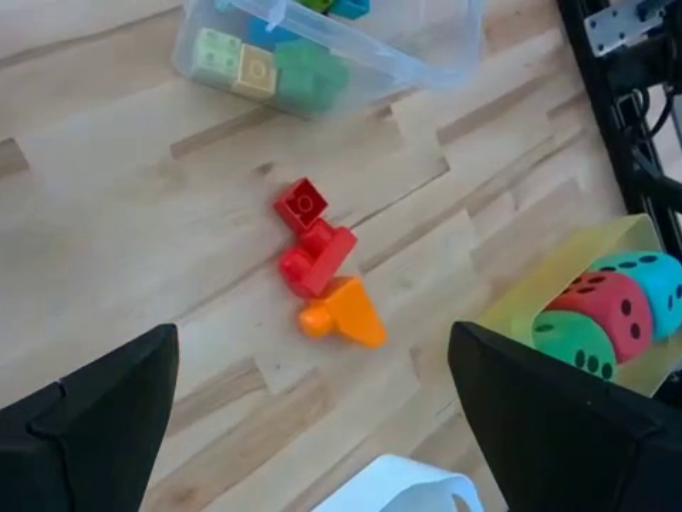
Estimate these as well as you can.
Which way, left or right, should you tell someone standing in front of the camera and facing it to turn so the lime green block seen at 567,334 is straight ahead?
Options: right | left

left

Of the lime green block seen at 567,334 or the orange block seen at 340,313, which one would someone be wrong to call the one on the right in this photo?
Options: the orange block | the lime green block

the orange block

